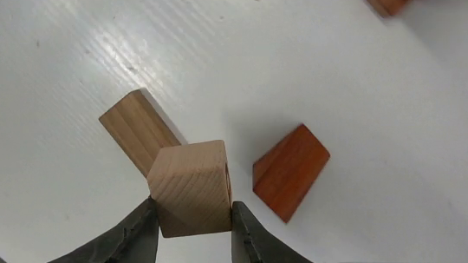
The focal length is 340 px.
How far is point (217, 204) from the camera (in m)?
0.14
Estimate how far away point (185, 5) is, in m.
0.20
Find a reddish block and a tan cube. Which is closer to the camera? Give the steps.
Reddish block: pixel (285, 172), depth ≈ 20.1 cm
Tan cube: pixel (189, 185), depth ≈ 13.3 cm
Comparison: 13.3 < 20.1
Closer to the camera: tan cube
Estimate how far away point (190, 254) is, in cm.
25.7
